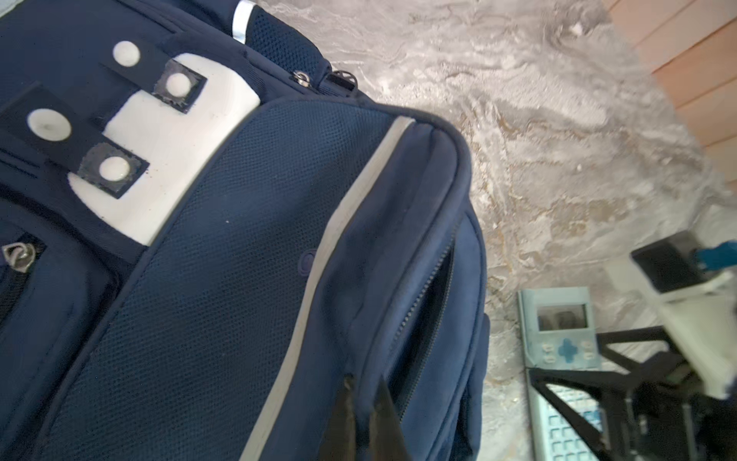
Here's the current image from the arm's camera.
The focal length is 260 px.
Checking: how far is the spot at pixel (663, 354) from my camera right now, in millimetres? 185
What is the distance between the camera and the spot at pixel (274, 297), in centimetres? 13.4
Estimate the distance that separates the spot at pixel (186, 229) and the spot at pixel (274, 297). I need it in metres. 0.058
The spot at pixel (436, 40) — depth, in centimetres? 31.4
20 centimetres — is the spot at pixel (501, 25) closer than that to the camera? No
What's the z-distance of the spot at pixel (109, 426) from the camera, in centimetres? 11.6
